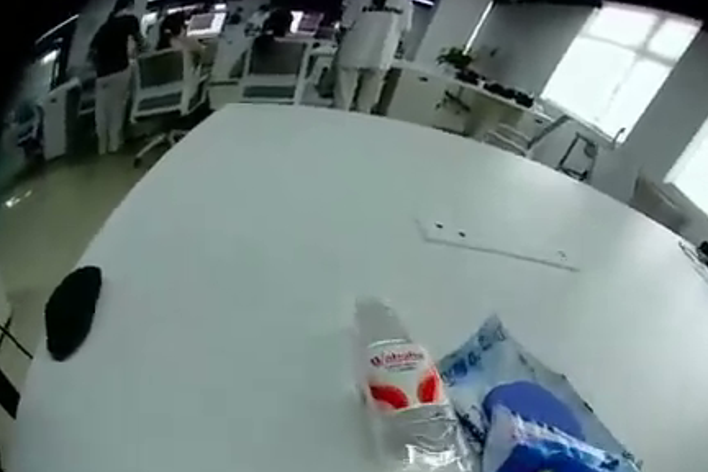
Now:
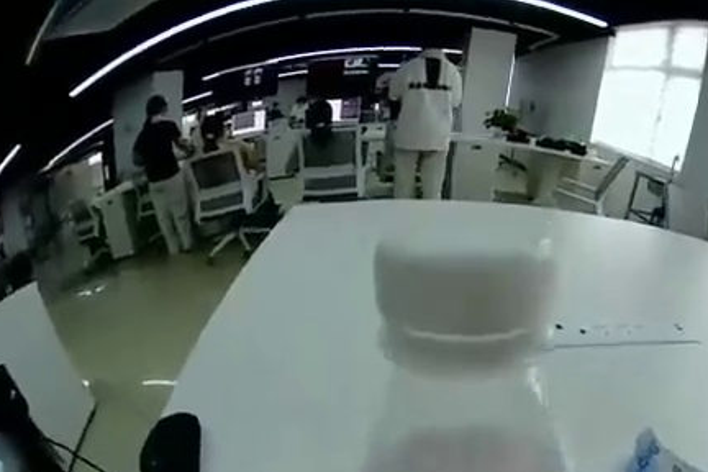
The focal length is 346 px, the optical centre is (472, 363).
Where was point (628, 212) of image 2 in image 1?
[558, 167]
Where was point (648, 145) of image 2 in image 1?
[596, 112]
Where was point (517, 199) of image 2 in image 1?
[450, 132]
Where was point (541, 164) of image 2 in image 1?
[484, 108]
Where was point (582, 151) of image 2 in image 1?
[528, 103]
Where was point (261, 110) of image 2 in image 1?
[221, 13]
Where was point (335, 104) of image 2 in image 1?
[296, 16]
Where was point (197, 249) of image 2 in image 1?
[125, 150]
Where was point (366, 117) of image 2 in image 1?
[322, 33]
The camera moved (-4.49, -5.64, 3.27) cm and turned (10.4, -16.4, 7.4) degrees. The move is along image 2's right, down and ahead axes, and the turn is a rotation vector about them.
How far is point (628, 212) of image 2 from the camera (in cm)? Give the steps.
In image 1: (558, 167)
Lens distortion: too large to triangulate
Estimated depth ≈ 281.3 cm
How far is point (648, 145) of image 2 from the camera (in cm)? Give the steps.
In image 1: (596, 112)
Lens distortion: too large to triangulate
Estimated depth ≈ 277.6 cm
